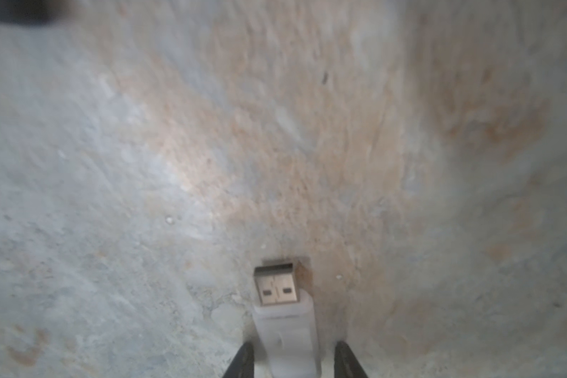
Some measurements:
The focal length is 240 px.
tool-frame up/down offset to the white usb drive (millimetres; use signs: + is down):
-13
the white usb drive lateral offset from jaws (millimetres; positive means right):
-3
